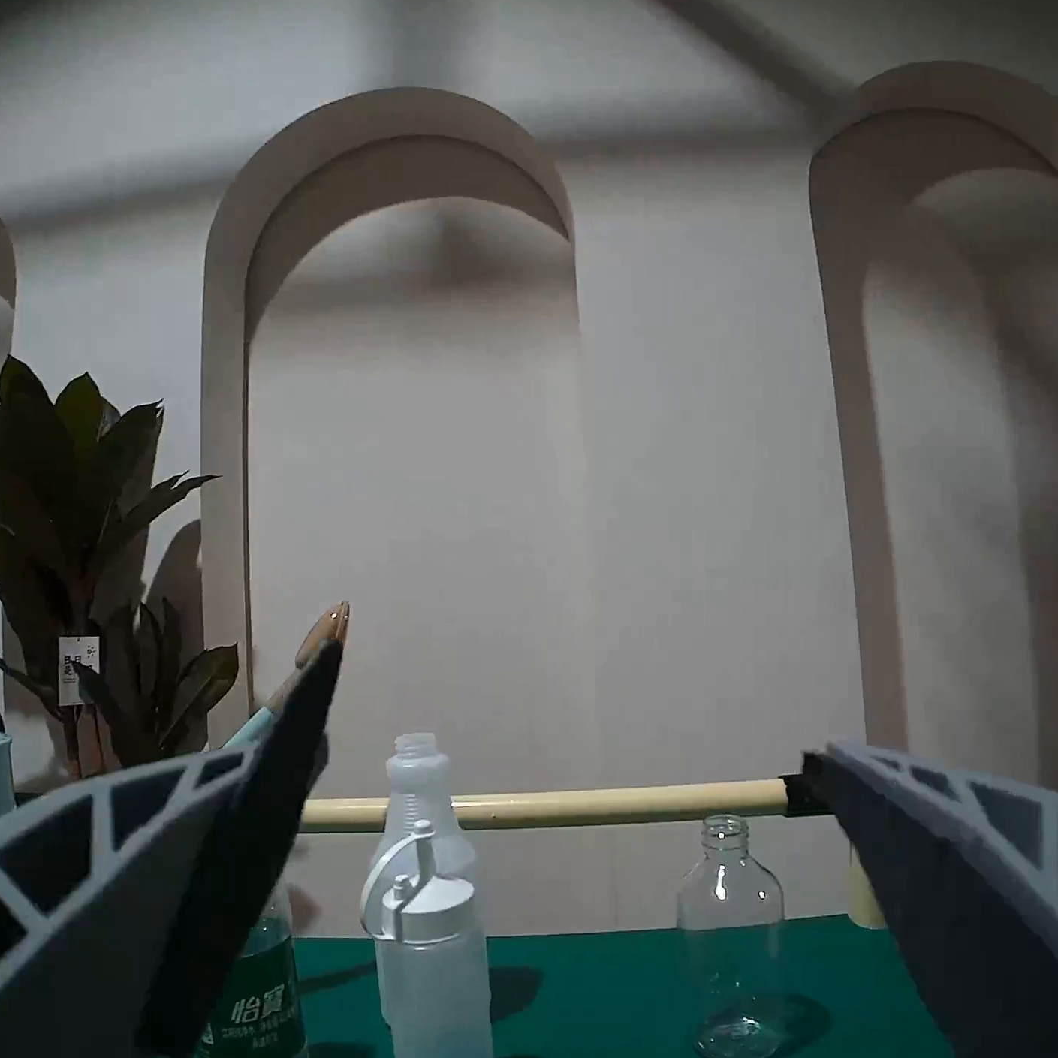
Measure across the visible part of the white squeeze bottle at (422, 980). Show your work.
True size ≈ 5.4 cm
Opposite edges: (380, 989), (487, 968)
Size in the image = sqrt((487 - 380)^2 + (989 - 968)^2) = 109 px
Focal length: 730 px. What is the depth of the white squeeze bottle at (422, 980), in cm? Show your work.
Distance from the camera = focal length * true size / size in the image = 730 * 5.4 / 109 = 36.2 cm
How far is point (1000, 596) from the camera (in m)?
1.575
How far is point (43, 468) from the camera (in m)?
1.183
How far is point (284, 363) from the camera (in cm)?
168.4
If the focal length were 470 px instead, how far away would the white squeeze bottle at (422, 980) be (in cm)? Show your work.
Distance from the camera = focal length * true size / size in the image = 470 * 5.4 / 109 = 23.3 cm
